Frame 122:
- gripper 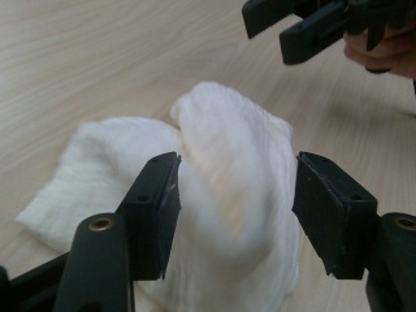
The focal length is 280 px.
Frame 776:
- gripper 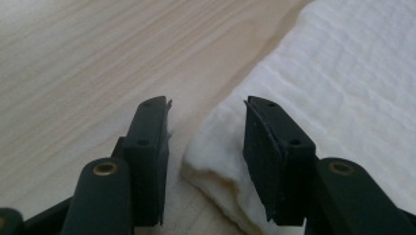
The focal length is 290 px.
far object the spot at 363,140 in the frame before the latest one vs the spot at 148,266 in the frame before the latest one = The spot at 363,140 in the frame before the latest one
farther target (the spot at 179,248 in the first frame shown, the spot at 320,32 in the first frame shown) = The spot at 320,32 in the first frame shown
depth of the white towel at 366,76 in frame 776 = 15.2 centimetres
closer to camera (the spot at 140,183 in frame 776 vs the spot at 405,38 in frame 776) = The spot at 140,183 in frame 776
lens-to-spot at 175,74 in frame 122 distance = 27.9 centimetres
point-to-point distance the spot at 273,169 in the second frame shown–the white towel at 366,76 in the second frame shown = 10.3 centimetres
